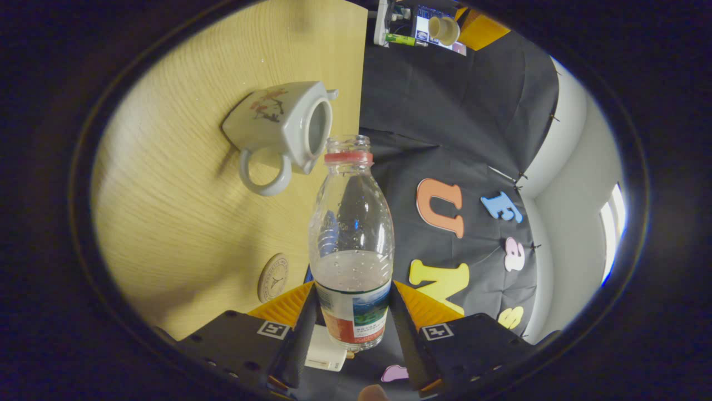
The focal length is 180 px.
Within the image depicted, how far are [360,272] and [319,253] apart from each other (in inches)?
1.12

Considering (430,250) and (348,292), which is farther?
(430,250)

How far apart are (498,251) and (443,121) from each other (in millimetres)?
978

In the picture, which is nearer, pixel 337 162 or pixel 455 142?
pixel 337 162

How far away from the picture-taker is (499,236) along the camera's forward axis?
81.9 centimetres

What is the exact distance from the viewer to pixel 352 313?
10.2cm

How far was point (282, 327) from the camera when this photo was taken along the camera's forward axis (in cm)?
6.4

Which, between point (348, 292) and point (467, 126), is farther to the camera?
point (467, 126)

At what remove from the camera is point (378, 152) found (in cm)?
101.8

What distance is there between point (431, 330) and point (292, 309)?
0.083 meters

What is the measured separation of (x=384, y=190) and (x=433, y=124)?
0.657m

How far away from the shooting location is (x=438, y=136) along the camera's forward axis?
41.49 inches

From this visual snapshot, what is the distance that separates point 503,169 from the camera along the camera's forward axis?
46.29 inches

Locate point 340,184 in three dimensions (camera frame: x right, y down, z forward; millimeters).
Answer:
(-10, -14, 104)

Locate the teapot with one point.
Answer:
(283, 125)

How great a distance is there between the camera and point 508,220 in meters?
0.920

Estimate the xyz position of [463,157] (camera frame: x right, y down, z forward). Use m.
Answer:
(0.819, -0.413, 1.162)

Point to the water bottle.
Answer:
(351, 245)

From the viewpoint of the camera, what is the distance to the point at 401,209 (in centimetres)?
79.1
